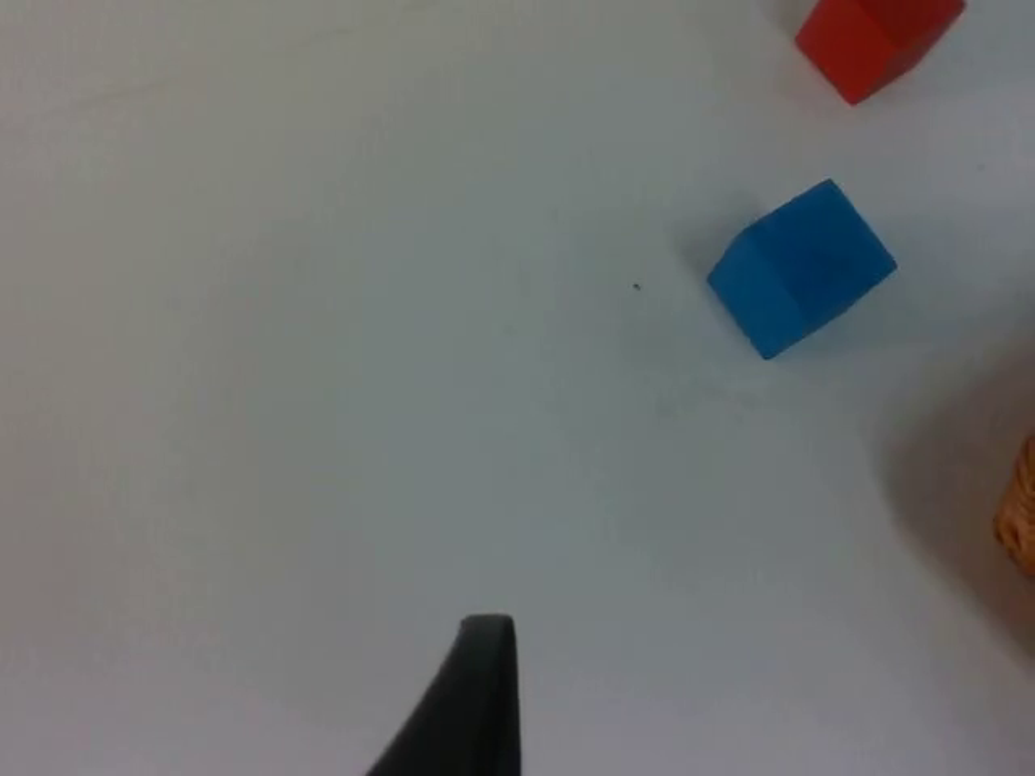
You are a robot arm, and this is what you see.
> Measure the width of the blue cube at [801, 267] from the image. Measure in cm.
Approx. 6.9 cm
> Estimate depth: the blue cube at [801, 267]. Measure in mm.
Approx. 418 mm
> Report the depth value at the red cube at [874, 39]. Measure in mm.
Approx. 481 mm
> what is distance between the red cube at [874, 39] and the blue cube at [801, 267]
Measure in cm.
Approx. 14.3 cm
